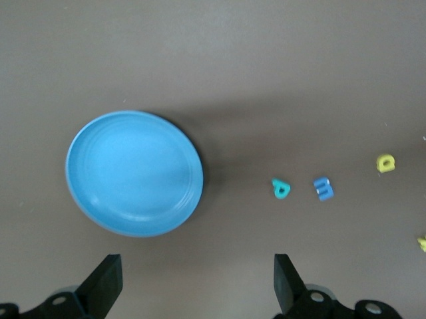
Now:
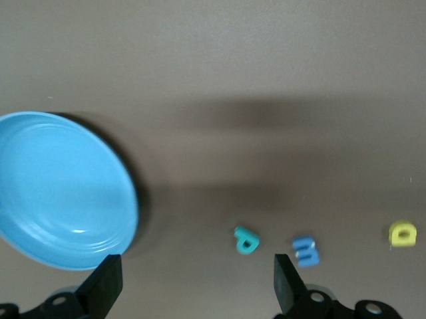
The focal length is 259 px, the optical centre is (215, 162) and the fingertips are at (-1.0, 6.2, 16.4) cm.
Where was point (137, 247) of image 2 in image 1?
[202, 204]
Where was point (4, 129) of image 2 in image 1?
[91, 131]
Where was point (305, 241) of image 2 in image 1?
[322, 180]
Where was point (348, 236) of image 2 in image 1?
[350, 171]
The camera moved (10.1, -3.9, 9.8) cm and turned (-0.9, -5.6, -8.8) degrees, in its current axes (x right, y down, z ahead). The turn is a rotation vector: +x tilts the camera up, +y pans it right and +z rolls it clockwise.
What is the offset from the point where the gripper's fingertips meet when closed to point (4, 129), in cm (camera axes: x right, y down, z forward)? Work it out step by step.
Same point in image 1: (91, 131)
Lens distortion: small
Corrected for the turn = (91, 131) rotated by (0.9, 5.6, 8.8) degrees = (127, 112)
Shift in x = 127 − 4 = 123 px
Pixels from centre = 127 − 215 = -88 px
Depth = (focal length × move right − pixels from centre × move ahead) / shift = (259 × 10.1 − (-88) × 9.8) / 123 = (2615.9 − (-862.4)) / 123 = 3478.3 / 123 = 28.3 cm
Right of the camera ≈ -23.3 cm
Down from the camera ≈ -3.6 cm
From the fingertips = (right, down, depth) − fingertips = (-23.3, -3.6, 28.3) − (-1.0, 6.2, 16.4) = (-22.3, -9.8, 11.9) cm
Would closing now pinch that exact spot? no
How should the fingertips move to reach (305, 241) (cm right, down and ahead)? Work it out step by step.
Same point in image 1: (322, 180)
Lens distortion: small
Corrected for the turn = (322, 180) rotated by (0.9, 5.6, 8.8) degrees = (349, 196)
Shift in y = 196 − 241 = -45 px
Pixels from centre = 196 − 162 = 34 px
Depth = (focal length × move down − pixels from centre × move ahead) / shift = (259 × (-3.9) − 34 × 9.8) / (-45) = (-1010.1 − 333.2) / (-45) = -1343.3 / (-45) = 29.9 cm
Right of the camera ≈ 10.5 cm
Down from the camera ≈ 9.2 cm
From the fingertips = (right, down, depth) − fingertips = (10.5, 9.2, 29.9) − (-1.0, 6.2, 16.4) = (11.5, 3.0, 13.5) cm
Would closing now pinch that exact spot? no
